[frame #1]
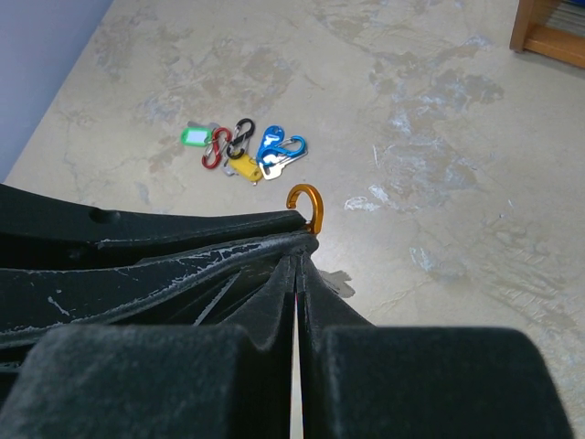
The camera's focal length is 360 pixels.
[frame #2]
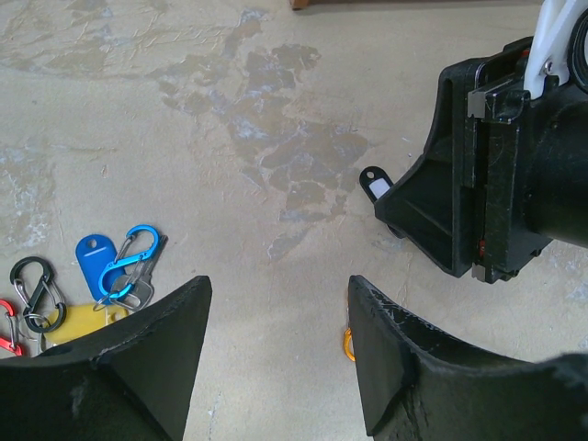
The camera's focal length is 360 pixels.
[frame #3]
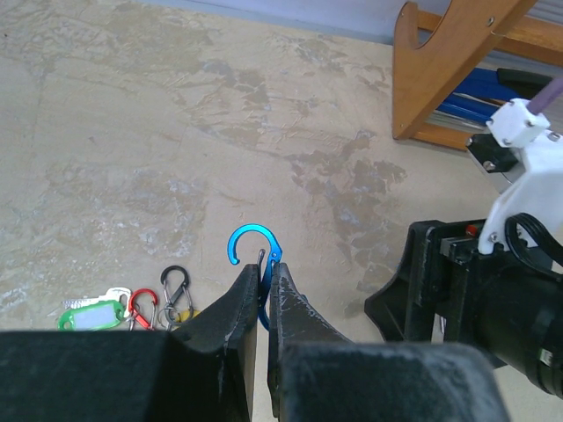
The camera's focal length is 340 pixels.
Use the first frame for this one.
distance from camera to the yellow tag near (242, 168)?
Around 15.6 inches

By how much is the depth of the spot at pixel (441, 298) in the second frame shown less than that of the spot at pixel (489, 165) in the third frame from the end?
1.9 inches

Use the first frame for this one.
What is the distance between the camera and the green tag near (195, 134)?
Around 17.2 inches

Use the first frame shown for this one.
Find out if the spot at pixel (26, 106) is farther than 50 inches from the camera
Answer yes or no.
No

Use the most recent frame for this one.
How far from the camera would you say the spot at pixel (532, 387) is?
Around 12.4 inches

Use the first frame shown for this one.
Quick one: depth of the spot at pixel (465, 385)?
Around 1.2 inches

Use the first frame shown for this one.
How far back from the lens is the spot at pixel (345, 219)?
Around 13.5 inches

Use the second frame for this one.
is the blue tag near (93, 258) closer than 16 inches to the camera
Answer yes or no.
Yes

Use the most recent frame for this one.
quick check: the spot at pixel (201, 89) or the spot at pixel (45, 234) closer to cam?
The spot at pixel (45, 234)

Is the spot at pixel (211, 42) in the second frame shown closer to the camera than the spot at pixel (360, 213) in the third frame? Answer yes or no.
Yes

